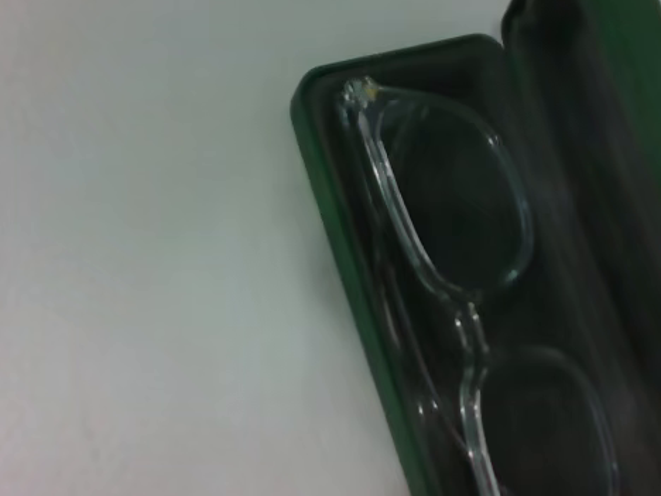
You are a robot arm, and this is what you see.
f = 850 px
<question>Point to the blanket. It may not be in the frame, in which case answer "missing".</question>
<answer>missing</answer>
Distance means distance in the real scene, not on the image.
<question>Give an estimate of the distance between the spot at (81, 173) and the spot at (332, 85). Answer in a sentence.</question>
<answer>A straight line from the spot at (81, 173) to the spot at (332, 85) would be 73 millimeters long.</answer>
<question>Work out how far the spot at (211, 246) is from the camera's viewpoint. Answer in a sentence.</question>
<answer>The spot at (211, 246) has a depth from the camera of 241 millimeters.</answer>
